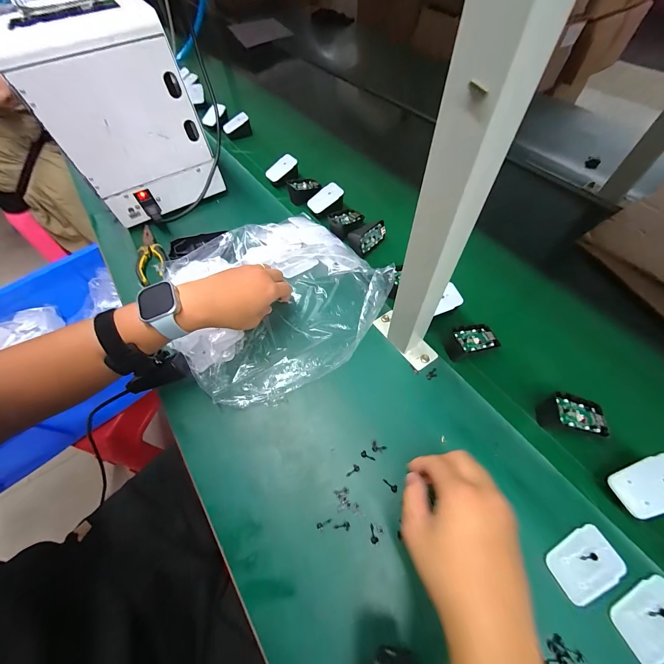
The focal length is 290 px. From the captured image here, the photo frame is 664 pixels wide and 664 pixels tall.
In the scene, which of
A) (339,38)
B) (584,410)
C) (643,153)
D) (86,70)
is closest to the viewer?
(584,410)

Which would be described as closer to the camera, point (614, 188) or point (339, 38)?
point (614, 188)

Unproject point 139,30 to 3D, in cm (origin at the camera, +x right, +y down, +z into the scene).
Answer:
(-26.3, -41.3, 39.9)

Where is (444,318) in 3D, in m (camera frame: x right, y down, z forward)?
(0.171, -0.020, 0.445)

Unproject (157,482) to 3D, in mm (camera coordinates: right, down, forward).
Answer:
(-282, 244, 471)

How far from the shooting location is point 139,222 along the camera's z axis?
57.4 cm

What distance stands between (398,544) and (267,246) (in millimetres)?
458

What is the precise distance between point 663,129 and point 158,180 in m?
0.88

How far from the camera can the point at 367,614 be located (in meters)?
0.28

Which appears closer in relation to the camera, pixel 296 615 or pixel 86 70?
pixel 296 615

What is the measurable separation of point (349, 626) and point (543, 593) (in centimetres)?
18.8

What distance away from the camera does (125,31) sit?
0.39 meters

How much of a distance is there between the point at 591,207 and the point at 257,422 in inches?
29.55

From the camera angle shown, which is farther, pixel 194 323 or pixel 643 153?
pixel 643 153

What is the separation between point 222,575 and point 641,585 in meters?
0.48

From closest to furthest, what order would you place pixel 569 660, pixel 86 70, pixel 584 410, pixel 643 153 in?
pixel 569 660 → pixel 584 410 → pixel 86 70 → pixel 643 153

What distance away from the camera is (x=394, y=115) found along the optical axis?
4.846ft

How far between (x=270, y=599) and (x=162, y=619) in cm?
20.5

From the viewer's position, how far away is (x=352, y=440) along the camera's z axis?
1.171ft

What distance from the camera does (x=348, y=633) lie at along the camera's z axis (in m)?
0.27

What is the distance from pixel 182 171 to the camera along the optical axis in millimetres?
550

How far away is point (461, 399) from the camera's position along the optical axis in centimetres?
38.1

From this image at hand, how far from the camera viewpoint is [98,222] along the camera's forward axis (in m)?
0.60
